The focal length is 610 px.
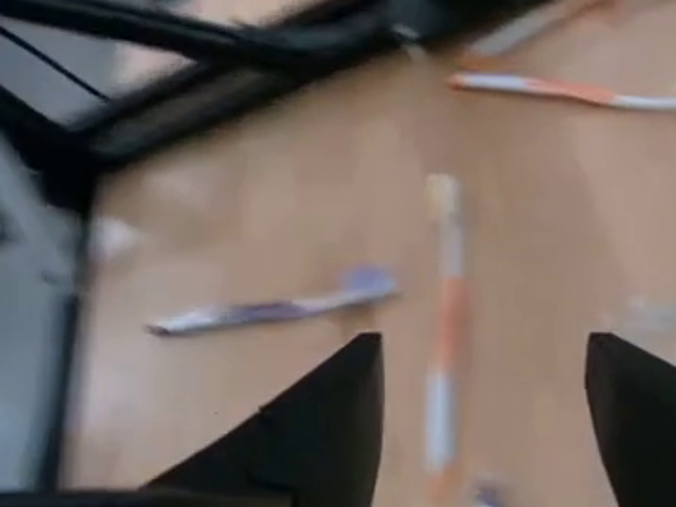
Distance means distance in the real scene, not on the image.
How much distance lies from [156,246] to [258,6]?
0.232m

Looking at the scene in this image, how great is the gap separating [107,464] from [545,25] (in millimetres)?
400

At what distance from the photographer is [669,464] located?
0.071 metres

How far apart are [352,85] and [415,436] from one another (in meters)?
0.262

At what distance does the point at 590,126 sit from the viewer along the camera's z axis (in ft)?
1.119

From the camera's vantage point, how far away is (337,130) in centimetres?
44.1

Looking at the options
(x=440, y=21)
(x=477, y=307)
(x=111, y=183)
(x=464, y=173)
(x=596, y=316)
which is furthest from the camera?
(x=111, y=183)

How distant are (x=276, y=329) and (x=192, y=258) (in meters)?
0.102

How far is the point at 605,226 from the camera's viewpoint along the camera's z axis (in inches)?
12.23

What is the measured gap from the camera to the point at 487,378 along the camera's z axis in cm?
30.8

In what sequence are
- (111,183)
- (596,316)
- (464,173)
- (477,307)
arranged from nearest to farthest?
(596,316) < (477,307) < (464,173) < (111,183)

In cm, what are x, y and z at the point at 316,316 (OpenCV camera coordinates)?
(-1.1, 3.8, 37.9)

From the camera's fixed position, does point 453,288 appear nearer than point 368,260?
Yes

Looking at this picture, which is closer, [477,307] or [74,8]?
[477,307]

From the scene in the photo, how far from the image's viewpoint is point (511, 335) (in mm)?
311

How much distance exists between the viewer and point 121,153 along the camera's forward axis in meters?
0.535

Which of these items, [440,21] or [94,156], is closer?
[440,21]

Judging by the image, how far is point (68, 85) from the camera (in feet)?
1.807

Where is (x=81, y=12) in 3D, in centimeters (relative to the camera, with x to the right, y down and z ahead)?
(-16.0, -15.3, 41.7)

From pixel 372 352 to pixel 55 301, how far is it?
463 mm

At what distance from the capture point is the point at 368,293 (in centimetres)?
36.6

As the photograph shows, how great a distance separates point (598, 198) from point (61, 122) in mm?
426

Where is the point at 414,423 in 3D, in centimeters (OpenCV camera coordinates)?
(4.1, 8.9, 31.7)
